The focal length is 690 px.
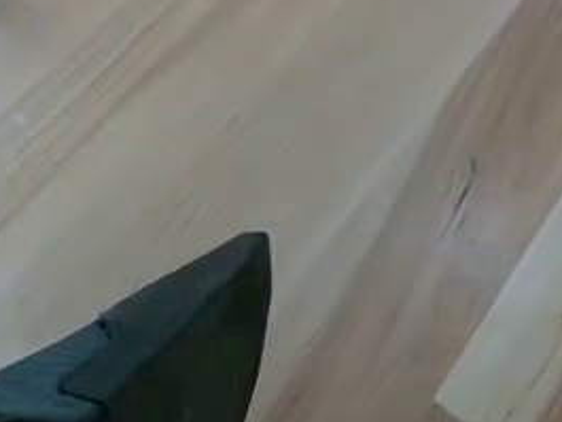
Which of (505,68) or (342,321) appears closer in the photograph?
(342,321)

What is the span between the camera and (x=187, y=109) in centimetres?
19.4

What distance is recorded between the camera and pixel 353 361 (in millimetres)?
176

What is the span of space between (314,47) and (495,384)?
0.11 m

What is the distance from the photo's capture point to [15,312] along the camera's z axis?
17.8 centimetres

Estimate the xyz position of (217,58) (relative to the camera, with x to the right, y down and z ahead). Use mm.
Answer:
(-17, -44, 199)

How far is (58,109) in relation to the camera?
193mm

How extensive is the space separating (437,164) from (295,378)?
0.227ft

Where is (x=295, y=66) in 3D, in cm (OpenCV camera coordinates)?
(0.5, -4.2, 19.8)

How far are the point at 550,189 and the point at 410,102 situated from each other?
48 millimetres

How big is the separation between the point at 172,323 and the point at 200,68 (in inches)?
5.19

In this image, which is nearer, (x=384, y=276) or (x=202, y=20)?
(x=384, y=276)

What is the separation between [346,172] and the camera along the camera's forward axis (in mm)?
189

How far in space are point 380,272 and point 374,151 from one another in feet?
0.11

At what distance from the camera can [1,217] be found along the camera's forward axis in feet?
0.61

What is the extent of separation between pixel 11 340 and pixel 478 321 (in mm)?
114

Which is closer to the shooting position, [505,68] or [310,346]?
[310,346]

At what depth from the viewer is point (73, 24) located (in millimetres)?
200

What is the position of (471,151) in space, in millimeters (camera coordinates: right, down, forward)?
(55, -17, 192)

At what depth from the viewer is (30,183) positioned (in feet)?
0.61

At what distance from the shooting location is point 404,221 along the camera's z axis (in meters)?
0.19
